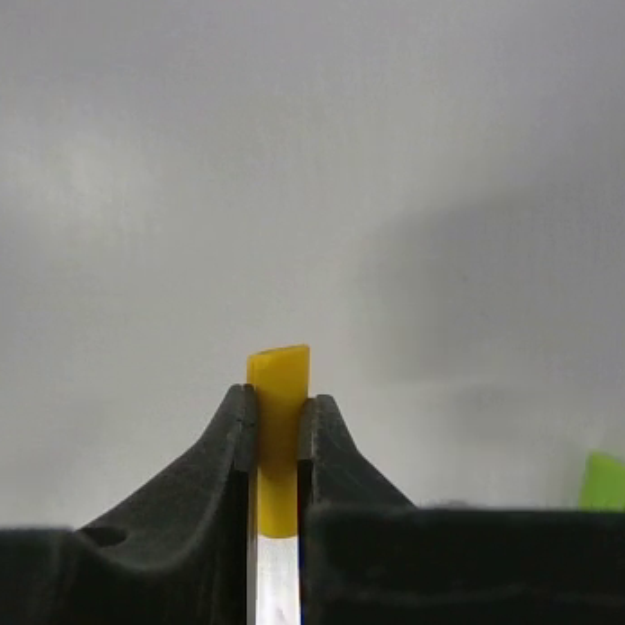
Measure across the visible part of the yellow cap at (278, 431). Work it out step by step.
True span: about 3.9 cm
Opposite edges: (278, 350), (278, 537)
Span in the image = 537 - 350 = 187 px
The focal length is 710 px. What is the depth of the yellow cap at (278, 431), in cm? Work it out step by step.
Distance from the camera = focal length * true span / span in the image = 710 * 3.9 / 187 = 14.8 cm
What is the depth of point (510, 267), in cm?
19.0
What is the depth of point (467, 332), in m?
0.193
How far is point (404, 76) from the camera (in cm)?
19.6
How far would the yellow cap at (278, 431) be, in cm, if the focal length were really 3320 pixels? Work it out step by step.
Distance from the camera = focal length * true span / span in the image = 3320 * 3.9 / 187 = 69.2 cm
